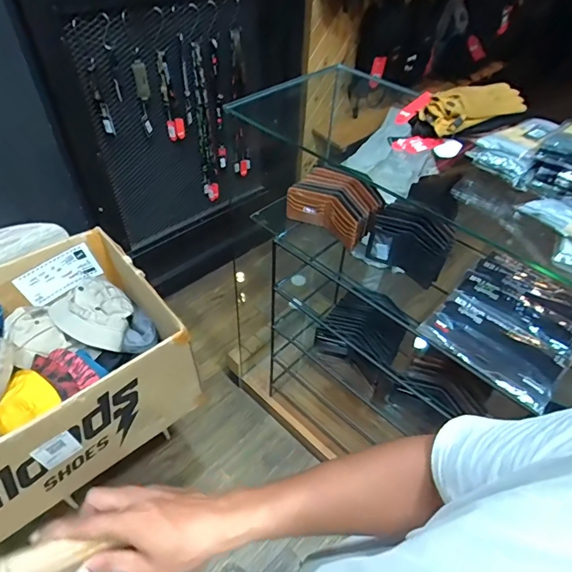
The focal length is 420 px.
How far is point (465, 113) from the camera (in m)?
0.77
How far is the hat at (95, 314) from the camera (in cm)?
113.4
